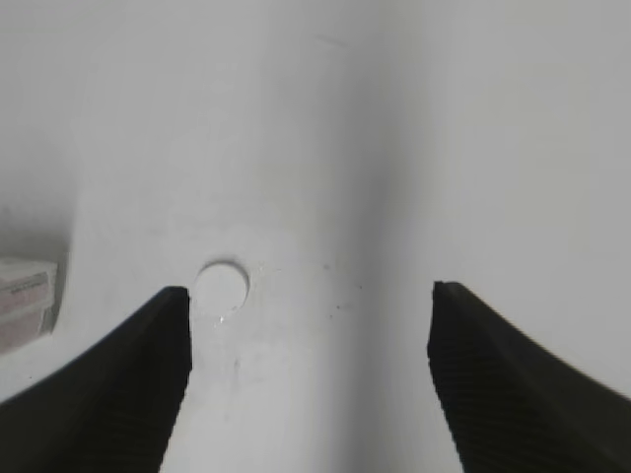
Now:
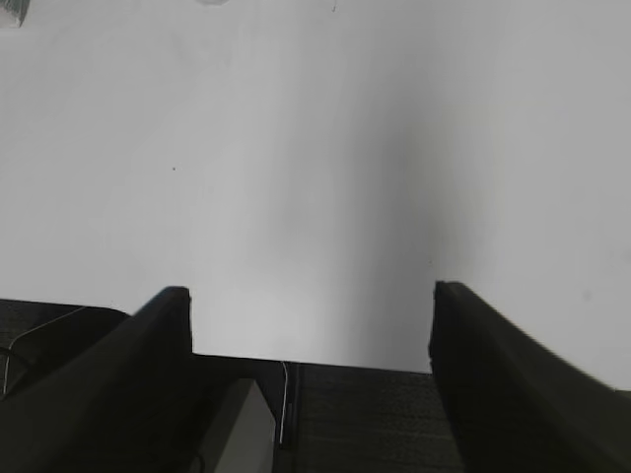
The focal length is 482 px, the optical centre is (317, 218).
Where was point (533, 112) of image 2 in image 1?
hidden
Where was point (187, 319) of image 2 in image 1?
on the gripper
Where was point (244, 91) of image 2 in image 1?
[244, 391]
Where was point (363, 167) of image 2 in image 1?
[346, 454]
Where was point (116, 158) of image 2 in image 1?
hidden
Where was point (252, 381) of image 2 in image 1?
out of view
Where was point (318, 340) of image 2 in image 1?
out of view
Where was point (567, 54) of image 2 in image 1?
hidden
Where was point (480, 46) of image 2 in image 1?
hidden
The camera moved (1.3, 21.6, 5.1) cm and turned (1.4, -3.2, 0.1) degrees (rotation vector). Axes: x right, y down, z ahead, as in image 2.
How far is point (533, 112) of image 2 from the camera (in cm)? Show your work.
In image 1: hidden, so can't triangulate
Estimated depth ≈ 30.2 cm
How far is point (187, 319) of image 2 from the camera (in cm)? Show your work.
In image 1: it moves with the camera, so can't triangulate
Estimated depth ≈ 11.7 cm
